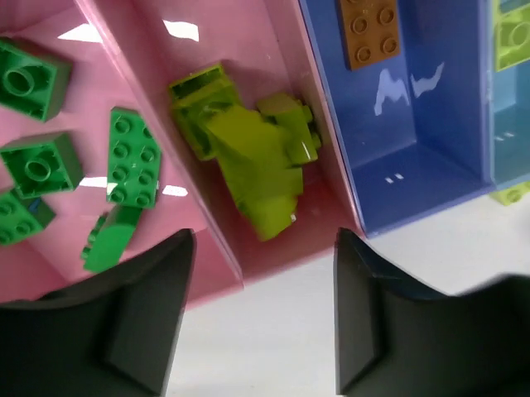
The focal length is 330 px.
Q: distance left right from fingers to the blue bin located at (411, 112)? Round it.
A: 0.11 meters to the right.
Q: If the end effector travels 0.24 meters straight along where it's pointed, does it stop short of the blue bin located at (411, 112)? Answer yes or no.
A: No.
